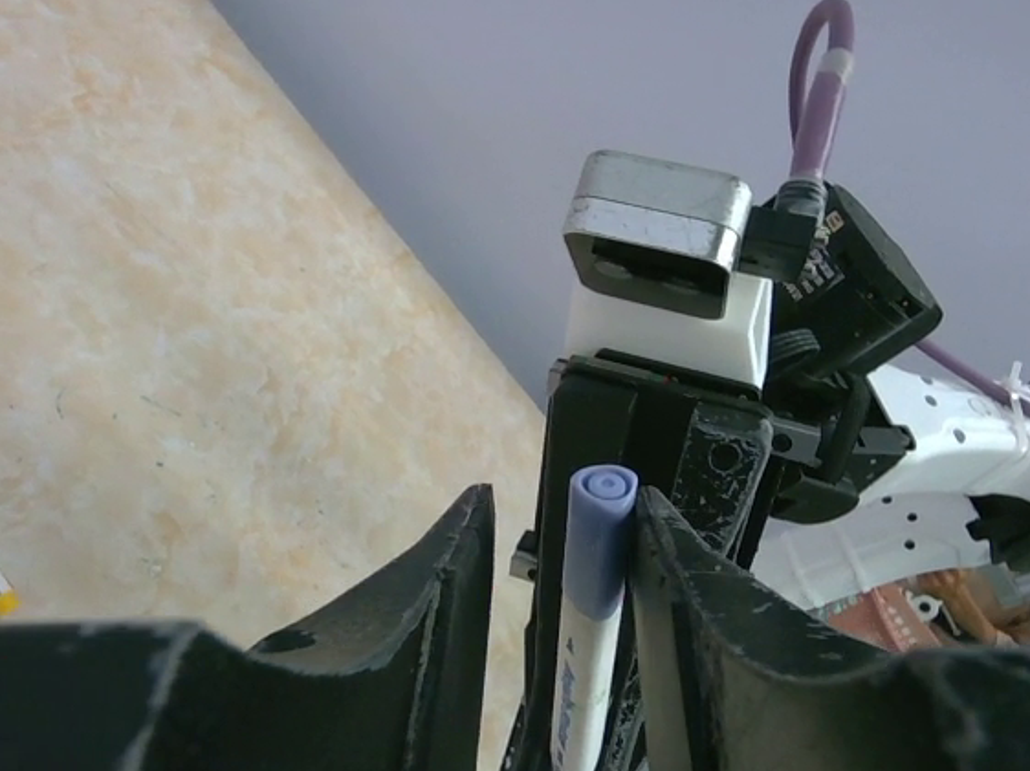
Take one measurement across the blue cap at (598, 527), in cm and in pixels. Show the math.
Real size: about 2.9 cm
Edges: (589, 615), (605, 466)
Size in pixels = sqrt((605 - 589)^2 + (615 - 466)^2) = 150 px
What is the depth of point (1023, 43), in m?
0.596
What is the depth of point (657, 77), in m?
0.677
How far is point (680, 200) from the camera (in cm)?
16.6
